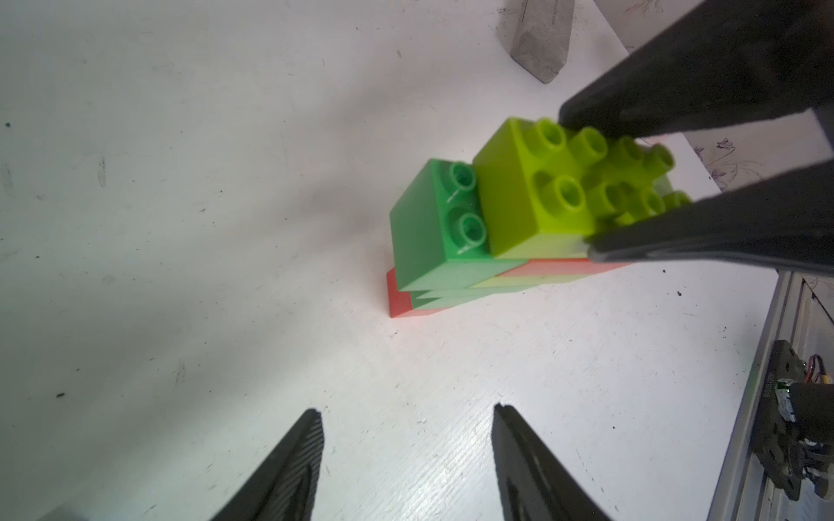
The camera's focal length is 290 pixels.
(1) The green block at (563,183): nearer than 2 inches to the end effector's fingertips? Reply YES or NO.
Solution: NO
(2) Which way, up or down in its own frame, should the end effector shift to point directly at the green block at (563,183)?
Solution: up
